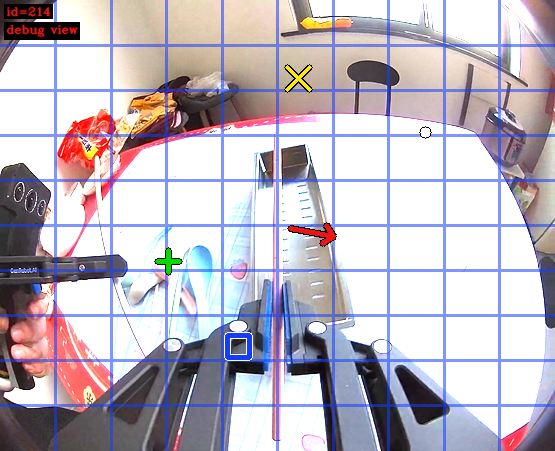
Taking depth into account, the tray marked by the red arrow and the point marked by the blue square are 174 millimeters apart.
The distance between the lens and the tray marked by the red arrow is 225 millimeters.
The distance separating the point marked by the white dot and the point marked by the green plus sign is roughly 571 millimeters.
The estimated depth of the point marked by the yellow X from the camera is 954 millimeters.
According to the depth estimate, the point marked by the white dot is 359 millimeters from the camera.
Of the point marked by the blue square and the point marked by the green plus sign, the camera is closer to the point marked by the blue square.
